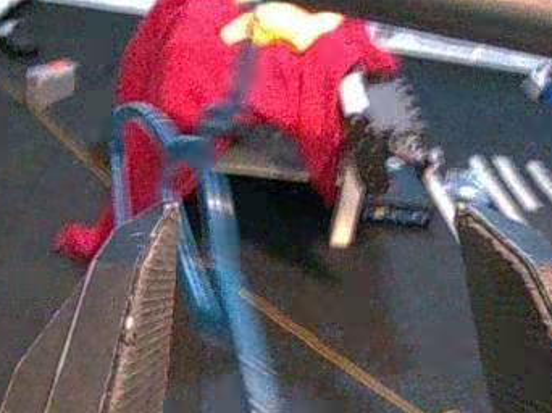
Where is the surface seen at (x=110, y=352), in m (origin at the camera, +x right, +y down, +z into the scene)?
(-0.019, 0.017, 0.078)

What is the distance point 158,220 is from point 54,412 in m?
0.036

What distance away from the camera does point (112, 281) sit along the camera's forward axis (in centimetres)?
8.8

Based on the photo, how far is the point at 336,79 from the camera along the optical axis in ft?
4.262

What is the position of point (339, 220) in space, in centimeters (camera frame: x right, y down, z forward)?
(15.6, 3.1, 164.0)

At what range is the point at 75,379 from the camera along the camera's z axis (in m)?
0.076

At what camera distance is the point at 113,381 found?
7.6 cm

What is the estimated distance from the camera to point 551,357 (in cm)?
8.2

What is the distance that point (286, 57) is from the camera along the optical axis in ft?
4.434

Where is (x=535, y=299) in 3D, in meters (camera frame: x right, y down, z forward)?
(0.033, 0.012, 0.086)

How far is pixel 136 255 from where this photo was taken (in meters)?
0.093

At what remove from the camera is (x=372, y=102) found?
1339mm

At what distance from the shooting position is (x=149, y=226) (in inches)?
4.03
